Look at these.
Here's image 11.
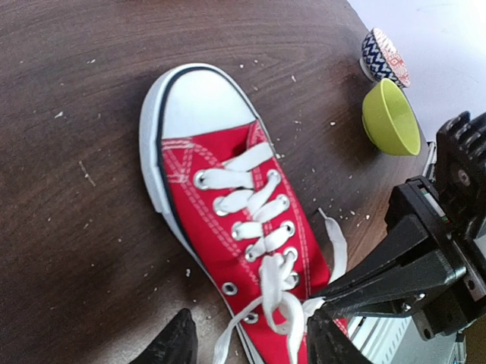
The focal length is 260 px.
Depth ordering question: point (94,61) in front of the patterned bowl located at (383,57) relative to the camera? Yes.
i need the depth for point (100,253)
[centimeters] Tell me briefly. Around 12.7 cm.
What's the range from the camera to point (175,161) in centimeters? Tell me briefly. Somewhere near 12.3 cm.
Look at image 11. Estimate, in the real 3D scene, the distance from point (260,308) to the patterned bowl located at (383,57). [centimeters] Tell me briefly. Just about 37.1 cm.
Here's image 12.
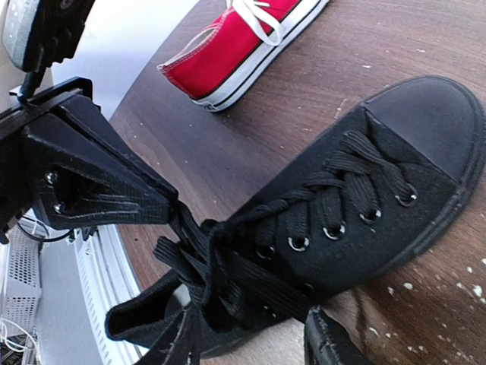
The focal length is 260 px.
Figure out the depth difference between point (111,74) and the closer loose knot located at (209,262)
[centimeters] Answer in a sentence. The gap is 39.2 cm.
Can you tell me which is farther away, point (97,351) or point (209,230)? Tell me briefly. Probably point (97,351).
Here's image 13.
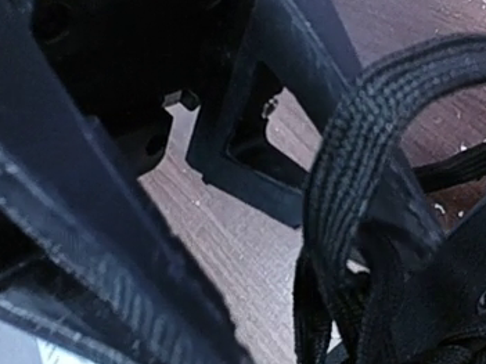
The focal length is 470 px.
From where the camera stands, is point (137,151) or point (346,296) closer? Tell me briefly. Point (346,296), I think.
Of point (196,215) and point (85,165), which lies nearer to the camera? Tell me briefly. Point (85,165), by the look of it.
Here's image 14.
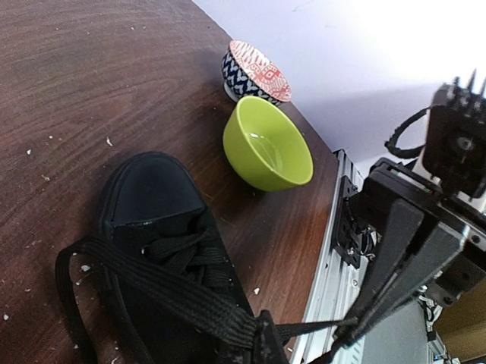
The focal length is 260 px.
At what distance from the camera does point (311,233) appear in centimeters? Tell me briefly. 32.2 cm.
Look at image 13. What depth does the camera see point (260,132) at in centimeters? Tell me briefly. About 13.1 cm from the camera.
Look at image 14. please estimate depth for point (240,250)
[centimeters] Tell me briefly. About 22.9 cm.
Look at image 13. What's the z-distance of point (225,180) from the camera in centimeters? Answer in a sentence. Its depth is about 13.3 cm.
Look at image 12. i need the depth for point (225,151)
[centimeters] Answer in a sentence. Point (225,151) sits about 23.3 cm away.
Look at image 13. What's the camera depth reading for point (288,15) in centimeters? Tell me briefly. About 9.7 cm.
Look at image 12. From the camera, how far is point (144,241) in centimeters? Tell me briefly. 26.1 cm, roughly.
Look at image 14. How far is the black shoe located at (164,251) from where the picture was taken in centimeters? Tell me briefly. Roughly 13.2 cm.
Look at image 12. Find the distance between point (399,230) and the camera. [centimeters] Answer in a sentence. The camera is 9.1 cm from point (399,230).
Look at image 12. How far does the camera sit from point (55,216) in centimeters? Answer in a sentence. I'd say 11.2 cm.
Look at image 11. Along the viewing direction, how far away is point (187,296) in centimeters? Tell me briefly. Depth: 15.0 cm.
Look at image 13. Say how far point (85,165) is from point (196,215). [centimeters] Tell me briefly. Just about 19.5 cm.
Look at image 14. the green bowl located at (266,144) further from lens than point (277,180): Yes.
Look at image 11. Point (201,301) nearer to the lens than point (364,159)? Yes.
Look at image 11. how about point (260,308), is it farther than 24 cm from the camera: No.
